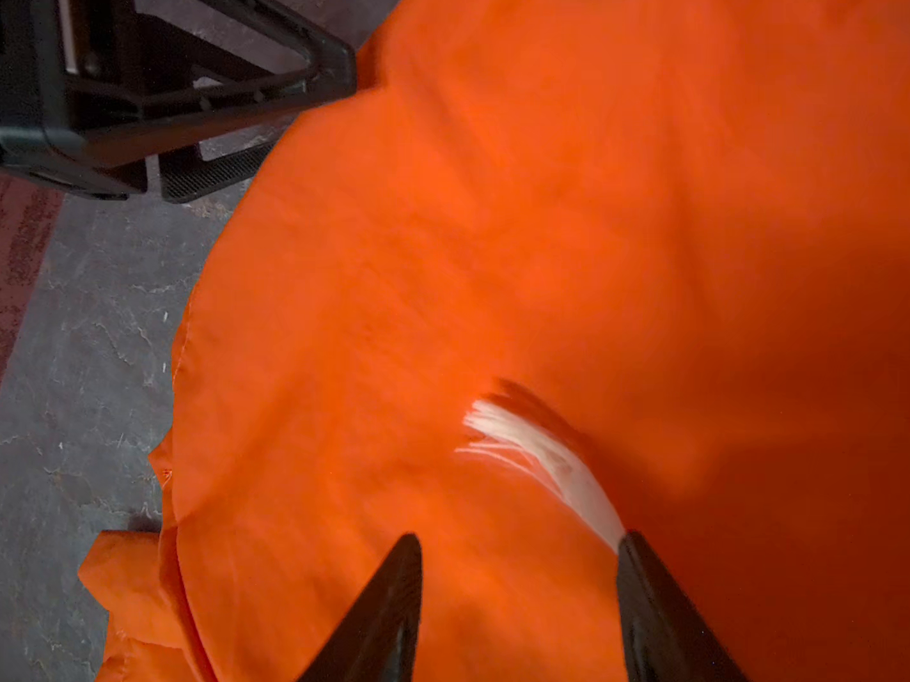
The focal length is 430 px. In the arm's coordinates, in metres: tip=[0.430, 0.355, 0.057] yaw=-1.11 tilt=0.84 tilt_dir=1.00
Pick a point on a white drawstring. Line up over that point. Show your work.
White drawstring: at (538, 454)
Spot straight below the gripper: (564, 530)
Gap right in the picture ≈ -0.006 m
Gap up in the picture ≈ 0.020 m
Picture right, in the arm's axes = (cos(yaw), sin(yaw)) = (cos(-1.11), sin(-1.11)) = (0.445, -0.896)
Picture up, in the arm's axes = (-sin(yaw), cos(yaw)) = (0.896, 0.445)
Move = gap right × picture right + gap up × picture up = -0.006 × (0.445, -0.896) + 0.020 × (0.896, 0.445) = (0.015, 0.014) m
Target = tip + move = (0.430, 0.355) + (0.015, 0.014) = (0.445, 0.369) m
Length of the move = √(0.015² + 0.014²) = 0.021 m
Lined up before moving (within 0.02 m)? 0.021 ≥ 0.02, so no
